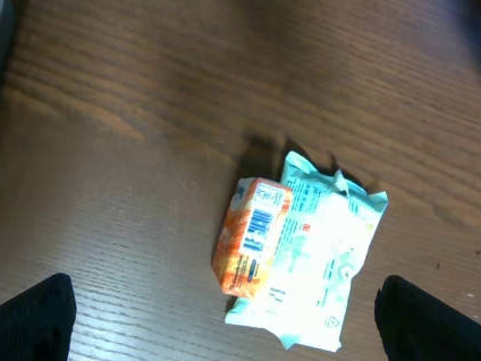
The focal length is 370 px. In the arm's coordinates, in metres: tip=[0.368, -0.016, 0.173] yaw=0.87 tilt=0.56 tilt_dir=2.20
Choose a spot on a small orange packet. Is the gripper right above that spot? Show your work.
Small orange packet: pixel (261, 200)
Where the gripper would land: (183, 231)
Gap right in the image ~ 0.045 m
Gap up in the image ~ 0.025 m
Image right, in the arm's axes = (cos(yaw), sin(yaw)) = (cos(0.87), sin(0.87)) = (0.645, 0.764)
Image up, in the arm's axes = (-sin(yaw), cos(yaw)) = (-0.764, 0.645)
Move = gap right * image right + gap up * image up = 0.045 * (0.645, 0.764) + 0.025 * (-0.764, 0.645) = (0.010, 0.051) m
New position = tip + move = (0.368, -0.016) + (0.010, 0.051) = (0.378, 0.035) m
Length of the move = sqrt(0.010**2 + 0.051**2) = 0.052 m
Lined up (within 0.02 m)? 0.052 >= 0.02, so no
